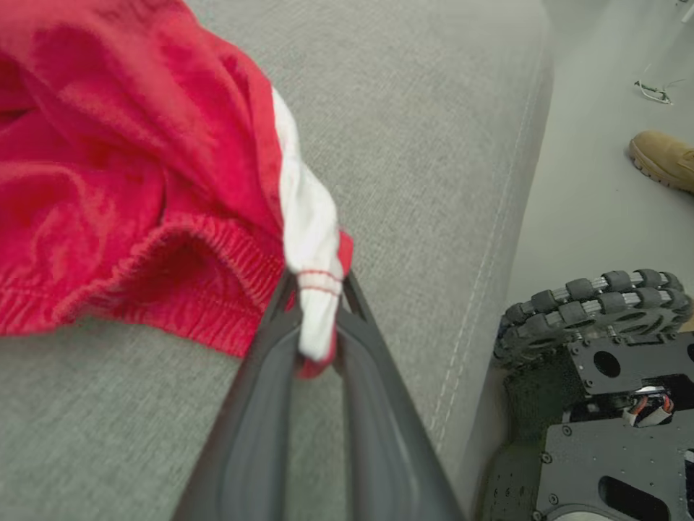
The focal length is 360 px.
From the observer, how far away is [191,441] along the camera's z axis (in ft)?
0.334

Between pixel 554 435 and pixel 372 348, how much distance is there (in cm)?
35.7

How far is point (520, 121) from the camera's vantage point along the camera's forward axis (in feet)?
0.839

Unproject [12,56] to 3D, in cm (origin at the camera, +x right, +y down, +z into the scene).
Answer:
(-10.4, -6.4, 9.3)

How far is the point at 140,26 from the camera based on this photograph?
11.2cm

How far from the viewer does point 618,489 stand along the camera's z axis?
32.1 cm

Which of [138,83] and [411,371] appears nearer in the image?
[138,83]

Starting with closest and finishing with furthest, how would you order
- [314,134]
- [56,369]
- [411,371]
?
1. [56,369]
2. [411,371]
3. [314,134]

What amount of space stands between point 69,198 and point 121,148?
2.5cm

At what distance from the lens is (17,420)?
9.0 centimetres

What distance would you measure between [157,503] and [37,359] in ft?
0.190

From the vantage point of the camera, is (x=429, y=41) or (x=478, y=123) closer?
(x=478, y=123)

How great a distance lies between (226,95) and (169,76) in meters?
0.020

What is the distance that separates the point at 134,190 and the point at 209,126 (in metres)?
0.036

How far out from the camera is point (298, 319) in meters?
0.079

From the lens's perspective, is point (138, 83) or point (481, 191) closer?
point (138, 83)

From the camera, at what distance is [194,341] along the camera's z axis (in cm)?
11.7

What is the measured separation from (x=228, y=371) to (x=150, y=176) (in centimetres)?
7.5

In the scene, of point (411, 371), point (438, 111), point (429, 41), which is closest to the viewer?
point (411, 371)

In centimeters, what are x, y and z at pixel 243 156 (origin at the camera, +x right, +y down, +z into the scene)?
(-3.6, -3.7, 12.0)

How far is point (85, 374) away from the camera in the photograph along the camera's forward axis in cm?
10.1

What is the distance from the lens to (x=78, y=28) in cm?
9.4

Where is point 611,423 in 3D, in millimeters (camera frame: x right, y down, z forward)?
(242, 150, 346)
